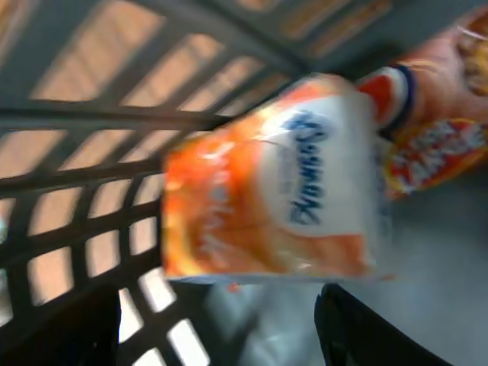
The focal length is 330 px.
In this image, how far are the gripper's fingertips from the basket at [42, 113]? I estimate 66 mm.
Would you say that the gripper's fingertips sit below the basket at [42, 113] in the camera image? Yes.
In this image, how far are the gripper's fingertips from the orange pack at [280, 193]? I estimate 37 mm.
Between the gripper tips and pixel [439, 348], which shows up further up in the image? In the image, the gripper tips appear further up.
